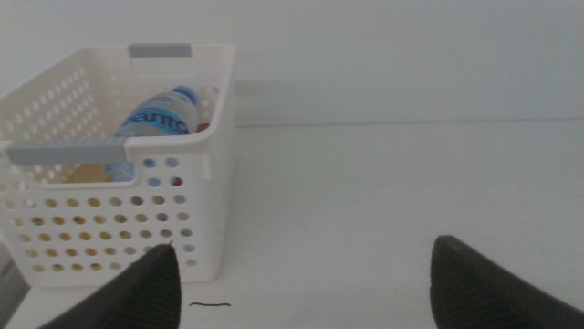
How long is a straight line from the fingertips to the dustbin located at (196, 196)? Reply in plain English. The dustbin located at (196, 196) lies roughly 19.6 centimetres from the fingertips.
